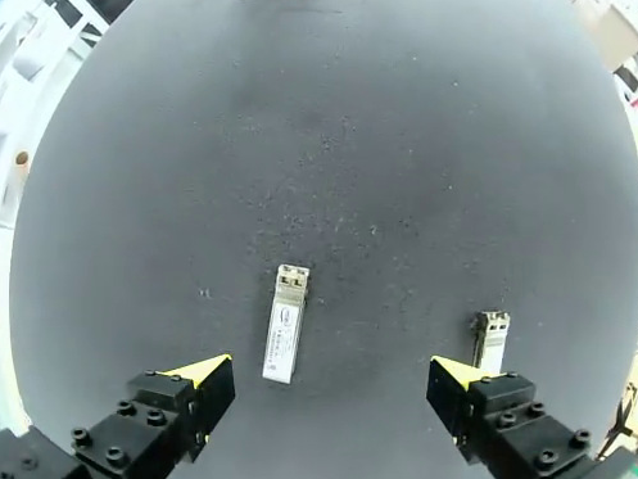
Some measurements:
### What's the 3D distance the surface at (295, 233) to the surface at (308, 441)? Answer in a sentence.
The 3D distance between the surface at (295, 233) and the surface at (308, 441) comes to 107 millimeters.

### How much distance separates the camera from the surface at (289, 181)? Answer in a sentence.
The distance from the camera to the surface at (289, 181) is 133 millimeters.

### Please compare the surface at (297, 437) and the surface at (410, 139) and say which is nearer to the camera. Answer in a sentence.
Between the surface at (297, 437) and the surface at (410, 139), the one that comes first in depth is the surface at (297, 437).

